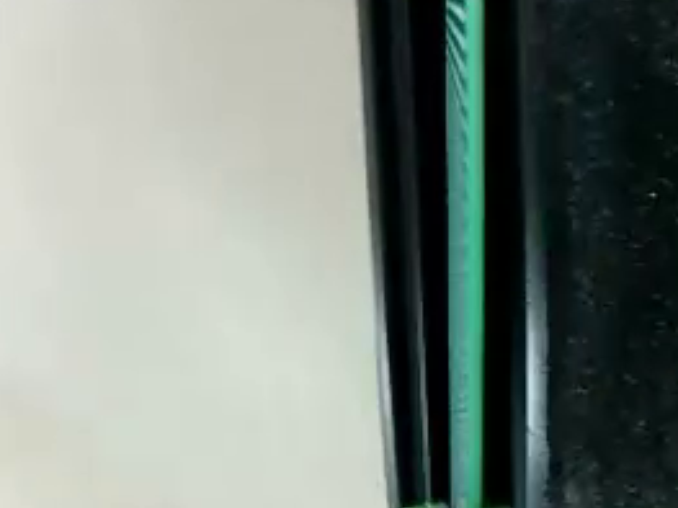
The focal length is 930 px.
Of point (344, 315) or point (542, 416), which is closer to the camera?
point (542, 416)

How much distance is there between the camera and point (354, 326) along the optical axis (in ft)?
0.785

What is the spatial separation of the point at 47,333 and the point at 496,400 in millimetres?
287

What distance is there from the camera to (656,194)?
15.0 centimetres

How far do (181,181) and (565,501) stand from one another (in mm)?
163

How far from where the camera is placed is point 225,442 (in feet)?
1.016

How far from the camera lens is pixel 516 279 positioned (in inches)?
7.01

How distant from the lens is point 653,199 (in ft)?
0.493

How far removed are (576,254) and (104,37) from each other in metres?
0.205

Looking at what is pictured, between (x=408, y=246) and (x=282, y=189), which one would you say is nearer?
(x=408, y=246)

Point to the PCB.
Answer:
(465, 215)

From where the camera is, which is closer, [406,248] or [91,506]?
[406,248]

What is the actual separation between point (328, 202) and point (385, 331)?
0.216ft

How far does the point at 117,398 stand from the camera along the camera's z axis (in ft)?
1.221

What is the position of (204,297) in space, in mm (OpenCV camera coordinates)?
(-43, 14, 296)

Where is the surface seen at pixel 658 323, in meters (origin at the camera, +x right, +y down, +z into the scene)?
(0.055, 0.012, 0.155)

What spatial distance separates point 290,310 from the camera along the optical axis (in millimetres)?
260

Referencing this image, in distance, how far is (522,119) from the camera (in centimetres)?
16.8
